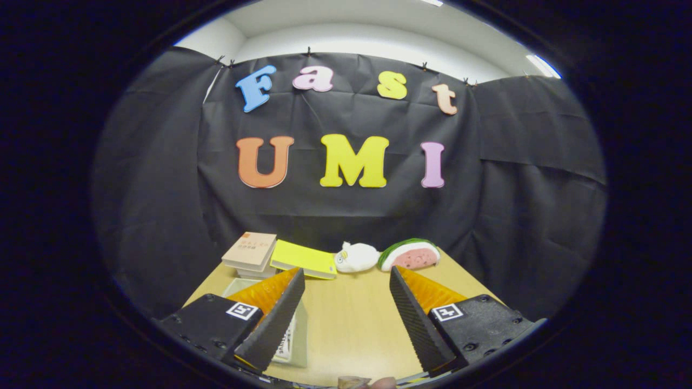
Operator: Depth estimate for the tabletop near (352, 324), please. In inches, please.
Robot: Somewhere near 14.7 in.
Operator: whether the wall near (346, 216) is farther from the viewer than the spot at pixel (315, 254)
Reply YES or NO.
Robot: YES
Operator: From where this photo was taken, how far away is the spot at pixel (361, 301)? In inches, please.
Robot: Approximately 19.3 in.
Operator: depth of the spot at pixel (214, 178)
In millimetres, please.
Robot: Close to 777 mm.
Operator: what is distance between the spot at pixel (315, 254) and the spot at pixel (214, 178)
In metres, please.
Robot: 0.771 m
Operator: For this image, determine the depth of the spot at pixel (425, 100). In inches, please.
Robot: It's roughly 34.2 in from the lens.
